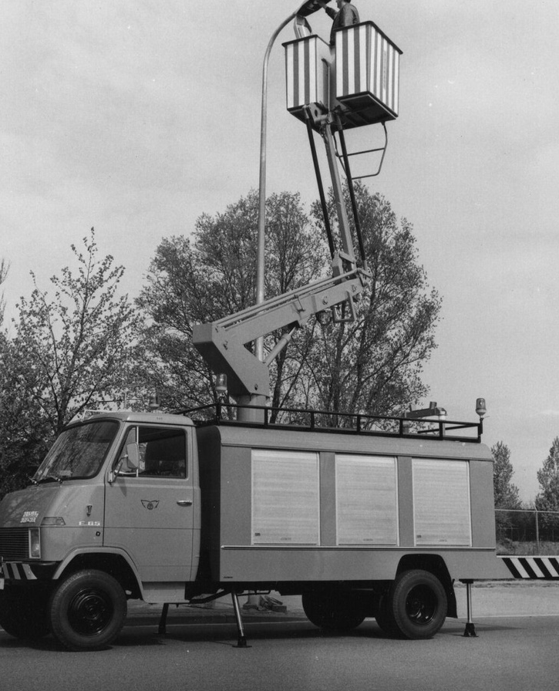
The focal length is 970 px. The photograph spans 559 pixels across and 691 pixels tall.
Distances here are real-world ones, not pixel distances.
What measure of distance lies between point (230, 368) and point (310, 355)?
1432 cm

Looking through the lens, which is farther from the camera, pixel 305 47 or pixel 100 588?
pixel 305 47

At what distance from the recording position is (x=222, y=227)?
92.9 ft

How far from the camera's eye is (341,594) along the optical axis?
1284cm

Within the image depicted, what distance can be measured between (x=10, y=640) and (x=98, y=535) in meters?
1.93

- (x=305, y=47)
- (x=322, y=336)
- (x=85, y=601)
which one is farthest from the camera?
(x=322, y=336)

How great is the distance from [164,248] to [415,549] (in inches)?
691

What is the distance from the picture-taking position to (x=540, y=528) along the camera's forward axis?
3023cm

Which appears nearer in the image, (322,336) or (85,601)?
(85,601)

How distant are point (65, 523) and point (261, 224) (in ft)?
27.5

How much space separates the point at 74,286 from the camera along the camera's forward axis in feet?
68.6

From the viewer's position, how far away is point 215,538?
11009 millimetres

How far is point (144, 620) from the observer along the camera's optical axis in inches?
546

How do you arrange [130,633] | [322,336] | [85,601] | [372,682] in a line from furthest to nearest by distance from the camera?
[322,336]
[130,633]
[85,601]
[372,682]

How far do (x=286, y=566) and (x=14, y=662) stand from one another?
3392 mm

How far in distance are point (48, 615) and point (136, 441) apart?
209cm

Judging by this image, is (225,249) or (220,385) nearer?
(220,385)

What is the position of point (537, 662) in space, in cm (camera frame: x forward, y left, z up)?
(1010, -267, -328)

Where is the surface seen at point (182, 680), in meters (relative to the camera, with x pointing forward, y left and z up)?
(8.40, 0.84, -2.90)

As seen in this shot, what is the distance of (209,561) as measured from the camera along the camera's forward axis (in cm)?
1107

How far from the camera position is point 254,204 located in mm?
28355

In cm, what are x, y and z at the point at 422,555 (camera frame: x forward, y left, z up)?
(1244, -183, -269)

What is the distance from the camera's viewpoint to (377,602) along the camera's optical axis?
39.9ft
